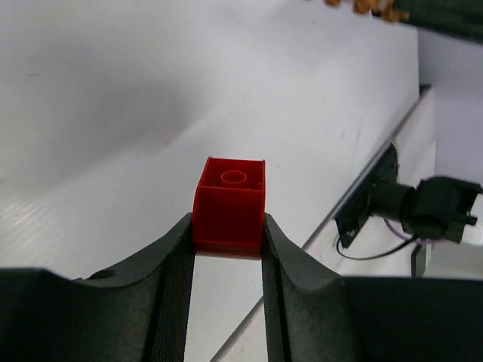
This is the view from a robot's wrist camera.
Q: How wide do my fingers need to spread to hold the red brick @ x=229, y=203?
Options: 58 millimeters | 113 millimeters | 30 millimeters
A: 30 millimeters
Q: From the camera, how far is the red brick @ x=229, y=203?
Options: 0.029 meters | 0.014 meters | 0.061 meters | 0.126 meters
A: 0.126 meters
